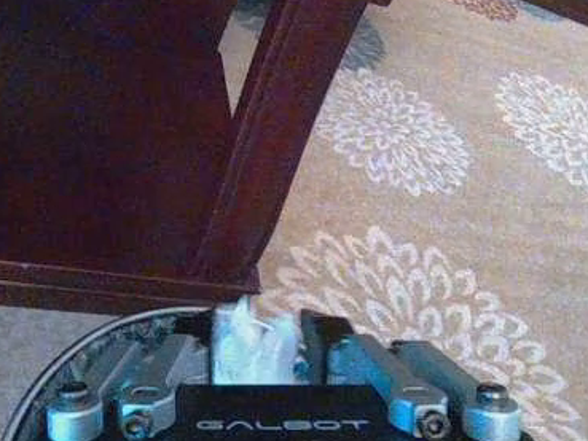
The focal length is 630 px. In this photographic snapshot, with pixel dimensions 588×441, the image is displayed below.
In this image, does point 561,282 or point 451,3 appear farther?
point 451,3

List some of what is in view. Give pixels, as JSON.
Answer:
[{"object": "white paper wad", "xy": [252, 341]}]

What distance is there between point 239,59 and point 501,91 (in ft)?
2.130

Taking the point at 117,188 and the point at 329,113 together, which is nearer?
the point at 117,188

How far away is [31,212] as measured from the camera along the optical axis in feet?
2.122

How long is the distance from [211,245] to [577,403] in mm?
556

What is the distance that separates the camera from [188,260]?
26.62 inches

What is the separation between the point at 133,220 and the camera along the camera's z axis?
0.692m

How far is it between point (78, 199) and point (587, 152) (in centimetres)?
112.1

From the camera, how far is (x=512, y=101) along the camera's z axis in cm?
141.4

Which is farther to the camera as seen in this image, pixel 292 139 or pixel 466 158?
pixel 466 158

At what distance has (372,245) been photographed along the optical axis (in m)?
0.915

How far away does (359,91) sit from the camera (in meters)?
1.186

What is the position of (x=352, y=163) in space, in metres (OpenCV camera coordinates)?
(0.094, -0.094, 1.027)

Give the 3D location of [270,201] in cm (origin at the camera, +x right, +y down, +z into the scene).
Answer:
(-2.4, -1.9, 61.3)

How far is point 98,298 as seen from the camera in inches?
25.49

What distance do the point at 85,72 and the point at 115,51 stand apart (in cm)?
6.5

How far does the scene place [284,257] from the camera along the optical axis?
2.730ft
